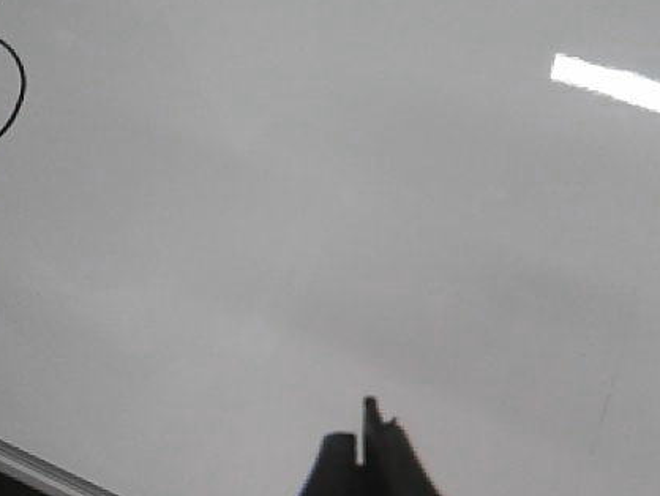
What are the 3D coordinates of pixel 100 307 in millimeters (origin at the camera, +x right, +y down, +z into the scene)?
(-119, 31, 408)

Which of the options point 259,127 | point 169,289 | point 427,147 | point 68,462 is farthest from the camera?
point 68,462

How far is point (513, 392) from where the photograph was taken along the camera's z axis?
34.5cm

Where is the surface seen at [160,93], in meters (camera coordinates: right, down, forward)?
(-0.081, -0.074, 0.379)

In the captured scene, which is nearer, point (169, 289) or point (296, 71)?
point (296, 71)

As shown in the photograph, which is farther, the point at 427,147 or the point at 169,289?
the point at 169,289

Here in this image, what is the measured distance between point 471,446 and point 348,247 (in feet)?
0.355

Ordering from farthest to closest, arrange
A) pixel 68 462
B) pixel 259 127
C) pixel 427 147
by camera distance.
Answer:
pixel 68 462 > pixel 259 127 > pixel 427 147

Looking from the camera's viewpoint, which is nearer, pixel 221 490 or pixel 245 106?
pixel 245 106

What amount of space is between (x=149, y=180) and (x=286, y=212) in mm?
73

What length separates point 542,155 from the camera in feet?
1.073

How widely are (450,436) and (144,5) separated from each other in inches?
9.77

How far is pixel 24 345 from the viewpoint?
42.7 cm

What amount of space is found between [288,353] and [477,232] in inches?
4.32

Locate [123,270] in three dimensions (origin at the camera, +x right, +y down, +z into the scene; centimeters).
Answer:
(-10.5, 1.2, 40.0)

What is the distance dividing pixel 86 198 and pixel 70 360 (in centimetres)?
8.9

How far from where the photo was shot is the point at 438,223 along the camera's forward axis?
1.132 ft

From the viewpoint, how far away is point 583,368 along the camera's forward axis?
334 mm

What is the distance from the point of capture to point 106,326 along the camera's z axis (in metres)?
0.408

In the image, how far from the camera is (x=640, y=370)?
0.327 meters

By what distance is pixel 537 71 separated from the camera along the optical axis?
0.323 meters

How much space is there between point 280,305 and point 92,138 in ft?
0.415

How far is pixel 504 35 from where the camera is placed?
32.5 cm
